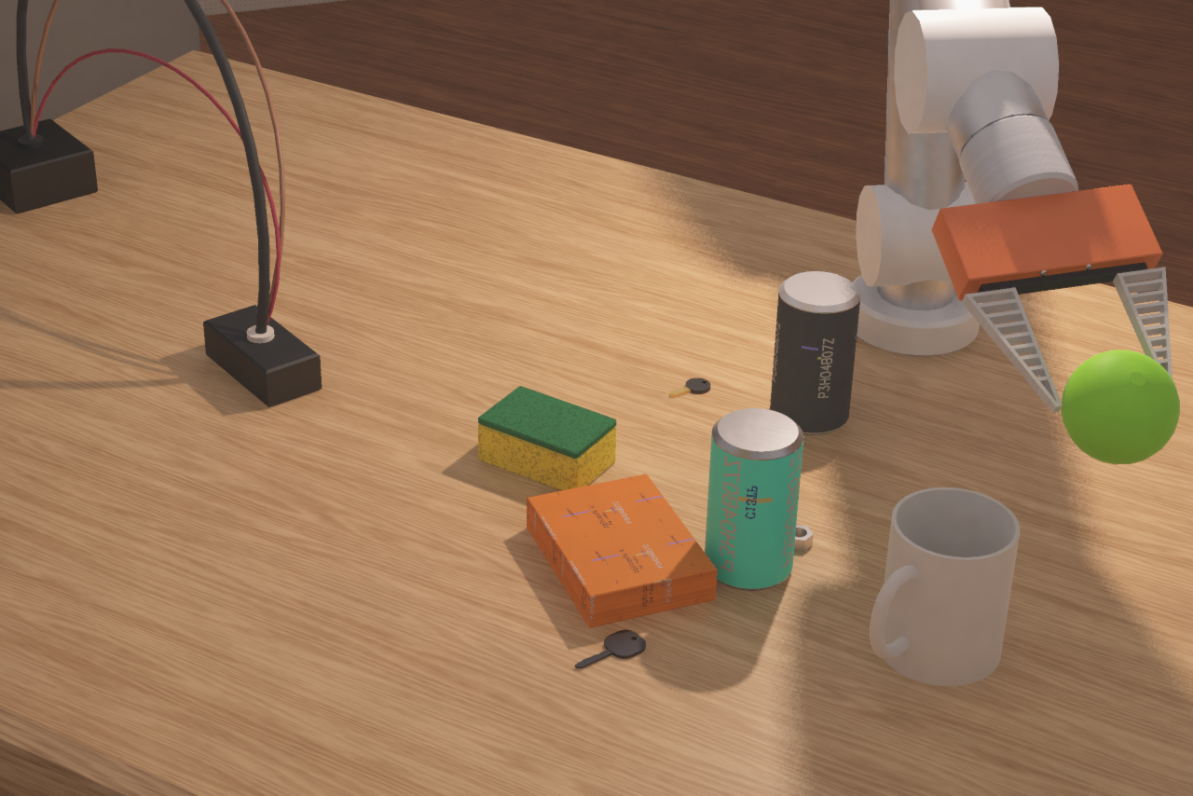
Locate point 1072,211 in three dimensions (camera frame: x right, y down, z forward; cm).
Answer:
(33.3, -13.1, 145.8)

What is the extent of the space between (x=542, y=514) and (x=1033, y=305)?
0.593m

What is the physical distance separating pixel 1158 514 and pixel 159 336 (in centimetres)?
86.1

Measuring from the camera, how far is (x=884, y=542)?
1589mm

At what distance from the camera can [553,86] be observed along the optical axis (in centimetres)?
388.6

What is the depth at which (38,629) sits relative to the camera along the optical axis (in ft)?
4.843

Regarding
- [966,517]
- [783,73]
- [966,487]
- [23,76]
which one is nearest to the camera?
[966,517]

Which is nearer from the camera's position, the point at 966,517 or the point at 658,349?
the point at 966,517

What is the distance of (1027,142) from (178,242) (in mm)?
879

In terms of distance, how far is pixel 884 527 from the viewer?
1.606 m

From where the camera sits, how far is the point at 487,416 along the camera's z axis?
165.5cm

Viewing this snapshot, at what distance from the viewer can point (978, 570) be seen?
139.3cm

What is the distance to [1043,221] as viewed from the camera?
4.758 feet

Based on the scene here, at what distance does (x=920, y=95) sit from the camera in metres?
1.507

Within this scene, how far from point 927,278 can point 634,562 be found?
455 millimetres

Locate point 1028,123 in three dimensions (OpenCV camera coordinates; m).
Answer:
(0.304, -0.193, 1.467)

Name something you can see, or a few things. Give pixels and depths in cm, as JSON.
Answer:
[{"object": "sponge", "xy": [546, 439], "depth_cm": 162.7}, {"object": "key", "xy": [693, 387], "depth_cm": 177.2}]

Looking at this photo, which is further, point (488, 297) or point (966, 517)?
point (488, 297)
